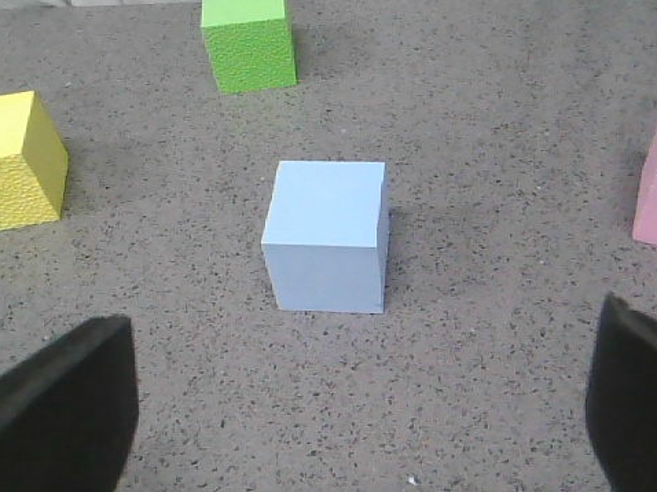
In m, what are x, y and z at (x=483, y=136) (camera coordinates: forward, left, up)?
(0.460, -0.108, 0.076)

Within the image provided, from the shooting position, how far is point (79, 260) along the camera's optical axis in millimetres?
428

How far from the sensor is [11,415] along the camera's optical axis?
72 mm

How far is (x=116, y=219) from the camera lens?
17.60 inches

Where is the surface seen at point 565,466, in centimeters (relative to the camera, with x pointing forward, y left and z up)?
(31.4, -10.9, -10.1)

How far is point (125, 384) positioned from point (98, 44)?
21.79 inches

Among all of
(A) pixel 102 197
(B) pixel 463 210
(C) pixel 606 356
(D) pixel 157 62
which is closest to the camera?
(C) pixel 606 356

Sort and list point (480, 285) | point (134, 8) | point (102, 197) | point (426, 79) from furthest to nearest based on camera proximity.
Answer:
point (134, 8) → point (426, 79) → point (102, 197) → point (480, 285)

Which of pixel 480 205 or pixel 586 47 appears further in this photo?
pixel 586 47

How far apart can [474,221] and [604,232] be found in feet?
0.249

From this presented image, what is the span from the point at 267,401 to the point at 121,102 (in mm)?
291

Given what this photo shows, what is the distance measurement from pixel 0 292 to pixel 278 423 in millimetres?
196

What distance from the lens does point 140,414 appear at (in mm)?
356

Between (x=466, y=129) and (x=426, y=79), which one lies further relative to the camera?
(x=426, y=79)

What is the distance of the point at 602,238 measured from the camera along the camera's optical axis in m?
0.393

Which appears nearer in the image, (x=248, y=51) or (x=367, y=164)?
(x=367, y=164)

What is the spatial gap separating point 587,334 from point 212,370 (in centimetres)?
19.9

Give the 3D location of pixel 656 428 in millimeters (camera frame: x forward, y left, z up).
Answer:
(86, -42, -23)

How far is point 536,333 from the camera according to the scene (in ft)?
1.179

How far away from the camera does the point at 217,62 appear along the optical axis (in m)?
0.498

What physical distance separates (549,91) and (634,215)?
0.420ft

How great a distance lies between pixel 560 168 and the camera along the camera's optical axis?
0.433 m

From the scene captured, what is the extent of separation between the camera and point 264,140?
0.483 m
